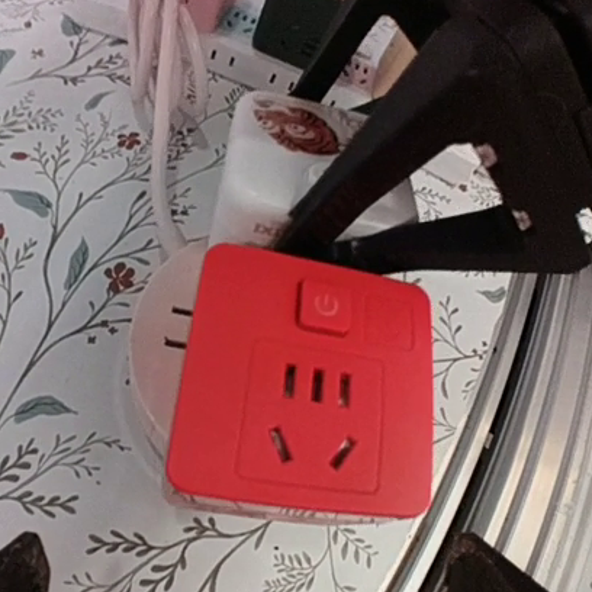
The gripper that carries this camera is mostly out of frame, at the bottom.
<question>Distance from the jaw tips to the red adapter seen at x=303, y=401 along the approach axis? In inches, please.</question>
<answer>1</answer>
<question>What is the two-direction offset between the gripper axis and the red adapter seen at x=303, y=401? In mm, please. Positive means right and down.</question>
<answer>12, -26</answer>
